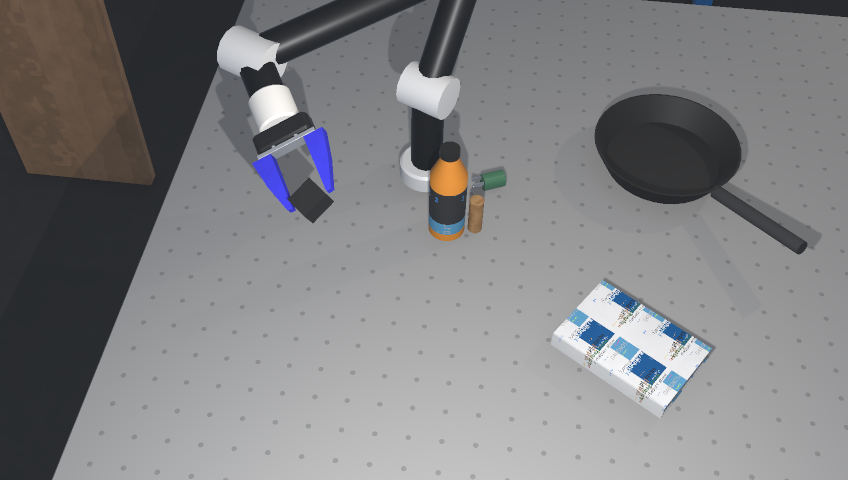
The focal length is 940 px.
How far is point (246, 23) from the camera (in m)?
1.805
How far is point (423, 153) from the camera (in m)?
1.483
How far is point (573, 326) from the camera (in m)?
1.329
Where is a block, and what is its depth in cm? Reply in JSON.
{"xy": [310, 200], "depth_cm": 121.9}
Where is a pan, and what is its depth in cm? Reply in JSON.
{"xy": [677, 156], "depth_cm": 158.4}
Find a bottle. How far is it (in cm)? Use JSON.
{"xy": [448, 194], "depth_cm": 138.1}
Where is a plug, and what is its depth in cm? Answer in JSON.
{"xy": [490, 180], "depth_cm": 151.5}
